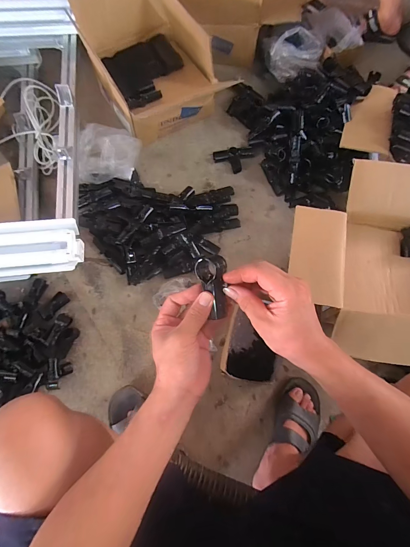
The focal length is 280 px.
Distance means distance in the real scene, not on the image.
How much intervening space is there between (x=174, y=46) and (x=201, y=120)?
26.6 cm

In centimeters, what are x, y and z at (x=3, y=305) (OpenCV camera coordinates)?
(-54.0, 8.5, 75.7)

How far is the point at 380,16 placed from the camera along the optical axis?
1176 mm

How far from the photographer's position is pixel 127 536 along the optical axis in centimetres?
30.4

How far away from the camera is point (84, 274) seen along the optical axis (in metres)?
0.811

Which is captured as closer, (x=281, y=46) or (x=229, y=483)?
(x=229, y=483)

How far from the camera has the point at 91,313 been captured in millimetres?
783

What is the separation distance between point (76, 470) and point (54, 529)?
0.065 m

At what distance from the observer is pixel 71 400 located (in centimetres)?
71.3

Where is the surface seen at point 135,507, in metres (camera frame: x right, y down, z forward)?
(-0.076, 0.253, 0.305)

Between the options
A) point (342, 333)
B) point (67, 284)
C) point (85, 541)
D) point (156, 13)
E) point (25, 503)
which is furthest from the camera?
point (156, 13)

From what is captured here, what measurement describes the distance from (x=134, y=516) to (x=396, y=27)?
1.823 m

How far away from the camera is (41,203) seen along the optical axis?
2.859 ft

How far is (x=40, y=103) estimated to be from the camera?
38.45 inches

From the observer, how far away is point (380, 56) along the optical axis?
4.050 feet

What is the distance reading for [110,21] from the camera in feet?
2.910

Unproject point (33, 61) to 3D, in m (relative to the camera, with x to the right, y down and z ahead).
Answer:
(-0.619, -0.763, 1.020)

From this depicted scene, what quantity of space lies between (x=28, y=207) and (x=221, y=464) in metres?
0.881

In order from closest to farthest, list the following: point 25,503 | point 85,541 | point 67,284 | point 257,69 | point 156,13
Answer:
point 85,541, point 25,503, point 67,284, point 156,13, point 257,69

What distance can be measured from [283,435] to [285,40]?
125.3 cm

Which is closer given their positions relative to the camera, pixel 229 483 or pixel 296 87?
pixel 229 483

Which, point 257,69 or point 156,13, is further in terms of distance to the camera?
point 257,69

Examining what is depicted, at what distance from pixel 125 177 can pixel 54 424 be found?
71.8 cm
